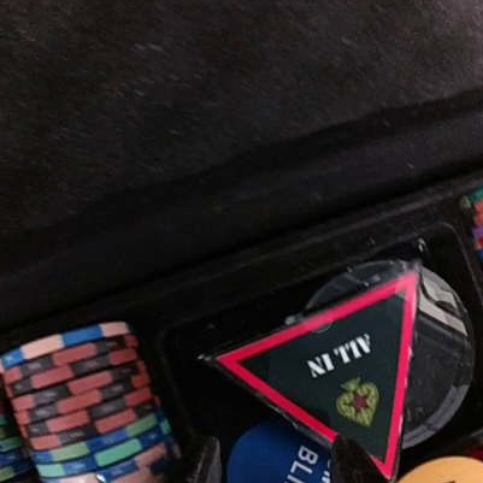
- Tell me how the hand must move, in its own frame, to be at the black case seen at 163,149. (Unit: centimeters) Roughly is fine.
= 3 left, 7 up, 3 forward
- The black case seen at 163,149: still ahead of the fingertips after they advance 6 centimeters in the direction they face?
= no
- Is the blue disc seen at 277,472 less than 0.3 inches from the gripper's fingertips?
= no
